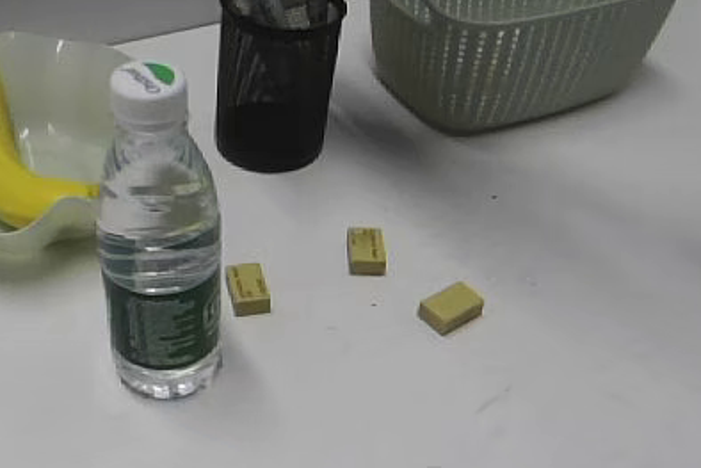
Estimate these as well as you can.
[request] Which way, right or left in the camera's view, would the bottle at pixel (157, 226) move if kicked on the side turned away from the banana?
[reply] left
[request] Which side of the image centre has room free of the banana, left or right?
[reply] right
